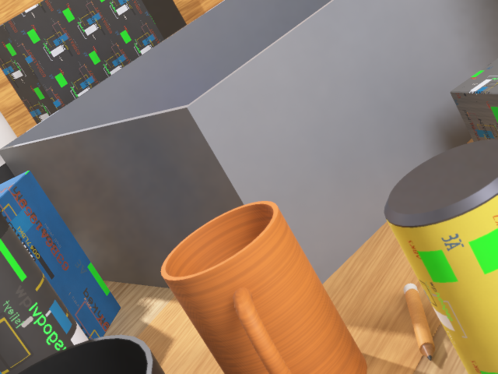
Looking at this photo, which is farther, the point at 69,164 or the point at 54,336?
the point at 69,164

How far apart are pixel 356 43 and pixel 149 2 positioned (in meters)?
2.12

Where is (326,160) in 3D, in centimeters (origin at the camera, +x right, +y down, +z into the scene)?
(5.9, -2.0, 65.6)

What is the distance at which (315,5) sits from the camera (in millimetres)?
1167

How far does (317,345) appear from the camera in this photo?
48.6 centimetres

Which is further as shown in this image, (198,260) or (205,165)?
(205,165)

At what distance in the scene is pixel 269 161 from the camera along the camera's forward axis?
0.63 metres

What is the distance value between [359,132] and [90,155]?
23.7cm

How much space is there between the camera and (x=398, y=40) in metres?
0.70

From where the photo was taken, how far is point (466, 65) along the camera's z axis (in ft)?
2.46

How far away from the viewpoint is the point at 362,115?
678 millimetres

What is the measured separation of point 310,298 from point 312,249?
159 mm

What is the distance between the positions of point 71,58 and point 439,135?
46.7 cm

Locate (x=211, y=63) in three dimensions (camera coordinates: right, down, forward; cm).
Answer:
(-4.7, -15.3, 106.9)

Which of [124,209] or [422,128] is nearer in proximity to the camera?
[422,128]

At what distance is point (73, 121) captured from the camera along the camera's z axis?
0.96 metres

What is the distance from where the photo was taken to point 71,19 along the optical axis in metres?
1.01
